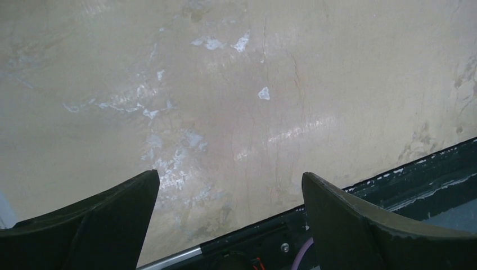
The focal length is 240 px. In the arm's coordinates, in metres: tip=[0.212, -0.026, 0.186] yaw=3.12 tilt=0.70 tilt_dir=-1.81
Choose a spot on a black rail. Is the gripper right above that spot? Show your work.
Black rail: pixel (394, 180)
Spot straight below the gripper: (210, 134)
Gap right in the picture ≈ 0.300 m
Gap up in the picture ≈ -0.084 m
Picture right, in the arm's axes = (cos(yaw), sin(yaw)) = (cos(3.12), sin(3.12)) = (-1.000, 0.022)
Picture up, in the arm's axes = (-sin(yaw), cos(yaw)) = (-0.022, -1.000)
Move = gap right · picture right + gap up · picture up = 0.300 · (-1.000, 0.022) + (-0.084) · (-0.022, -1.000) = (-0.298, 0.091) m
Target = tip + move = (0.212, -0.026) + (-0.298, 0.091) = (-0.086, 0.065) m
Distance to move = √((-0.298)² + 0.091²) = 0.312 m
Lined up (within 0.02 m)? 0.312 ≥ 0.02, so no
